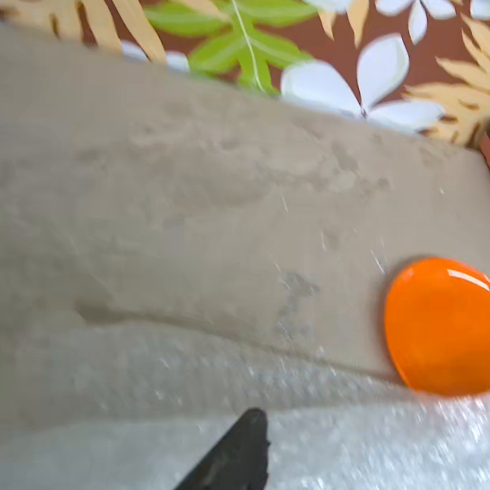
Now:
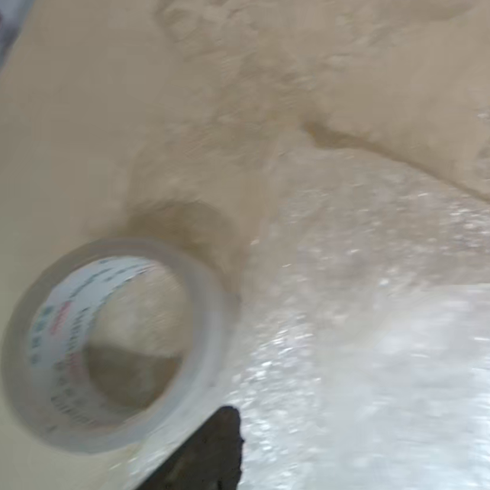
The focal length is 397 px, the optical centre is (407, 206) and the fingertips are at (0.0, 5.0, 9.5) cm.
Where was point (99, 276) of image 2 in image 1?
out of view
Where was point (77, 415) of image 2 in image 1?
out of view
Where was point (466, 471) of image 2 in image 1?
out of view
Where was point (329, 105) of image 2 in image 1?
[112, 286]
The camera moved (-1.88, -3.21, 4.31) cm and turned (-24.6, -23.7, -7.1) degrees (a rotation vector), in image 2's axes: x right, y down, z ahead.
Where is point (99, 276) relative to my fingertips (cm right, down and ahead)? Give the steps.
Same point in image 1: out of view, so can't triangulate
Depth ~ 21.5 cm
Right of the camera ~ -16.7 cm
Down from the camera ~ 3.6 cm
Offset = (right, down, depth) - fingertips = (-16.7, 3.6, 21.5) - (0.0, 5.0, 9.5) = (-16.7, -1.4, 12.0) cm
Between the fingers? no
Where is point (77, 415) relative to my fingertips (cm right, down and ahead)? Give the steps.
Same point in image 1: out of view, so can't triangulate
Depth ~ 20.1 cm
Right of the camera ~ -16.7 cm
Down from the camera ~ 9.9 cm
Offset = (right, down, depth) - fingertips = (-16.7, 9.9, 20.1) - (0.0, 5.0, 9.5) = (-16.7, 4.9, 10.6) cm
Between the fingers? no
